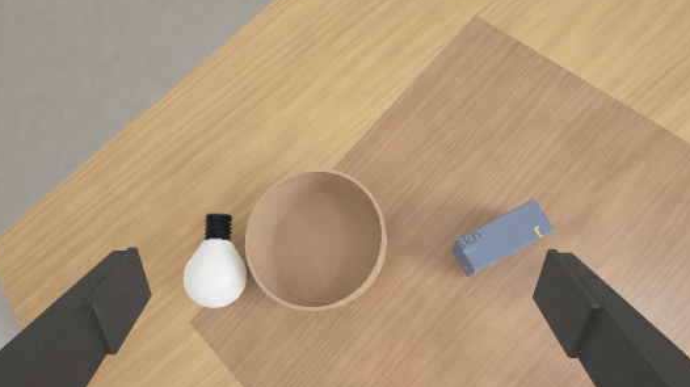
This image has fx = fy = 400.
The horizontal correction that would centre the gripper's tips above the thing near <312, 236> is 8.7 cm.
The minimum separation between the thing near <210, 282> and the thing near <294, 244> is 1.5 cm.
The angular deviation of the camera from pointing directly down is 20 degrees.
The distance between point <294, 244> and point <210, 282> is 8.8 cm.
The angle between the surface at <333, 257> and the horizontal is 0 degrees.
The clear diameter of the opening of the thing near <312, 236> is 11.9 cm.
